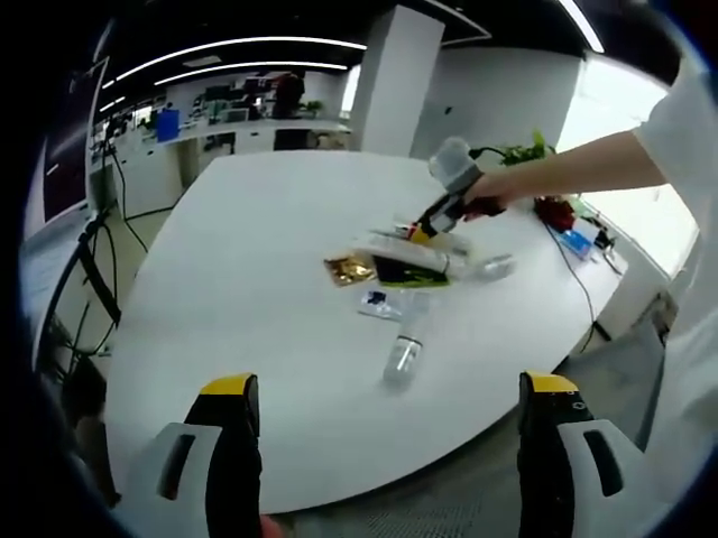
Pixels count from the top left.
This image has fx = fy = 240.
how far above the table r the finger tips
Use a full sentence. The tool tip's height over the table is 107 millimetres.
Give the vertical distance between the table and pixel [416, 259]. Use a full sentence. Relative to the table, the height of pixel [416, 259] is 23 millimetres.
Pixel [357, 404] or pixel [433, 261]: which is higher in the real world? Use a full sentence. Of pixel [357, 404] and pixel [433, 261], pixel [433, 261] is higher.
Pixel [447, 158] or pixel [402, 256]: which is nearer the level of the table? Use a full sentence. The one that's lower is pixel [402, 256].
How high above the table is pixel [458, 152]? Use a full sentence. Measured up from the table, pixel [458, 152] is at 193 millimetres.
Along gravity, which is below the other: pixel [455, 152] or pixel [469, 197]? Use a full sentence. The one that's lower is pixel [469, 197].
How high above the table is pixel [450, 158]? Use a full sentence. Measured up from the table, pixel [450, 158] is at 180 millimetres.
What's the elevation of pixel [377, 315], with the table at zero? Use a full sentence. Relative to the table, the height of pixel [377, 315] is 0 millimetres.
